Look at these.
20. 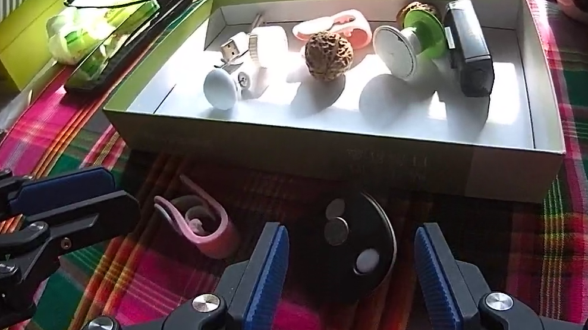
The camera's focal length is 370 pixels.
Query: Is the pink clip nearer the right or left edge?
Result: left
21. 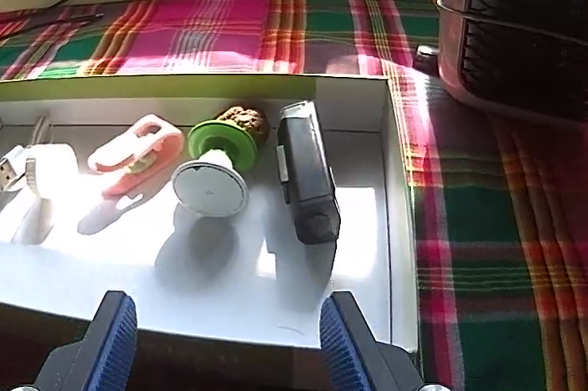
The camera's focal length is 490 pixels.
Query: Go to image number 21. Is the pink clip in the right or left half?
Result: left
